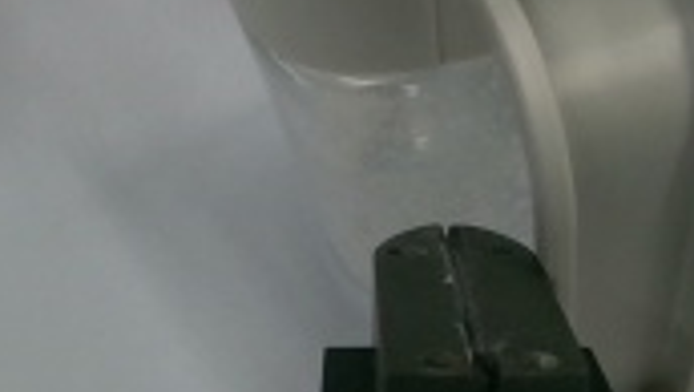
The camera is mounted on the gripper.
the curved cream handle at [651, 119] range from camera	10.8 cm
the spot at [90, 147] range from camera	20.6 cm
the spot at [256, 111] range from camera	20.2 cm
the spot at [340, 252] range from camera	17.2 cm
the spot at [94, 123] range from camera	21.0 cm
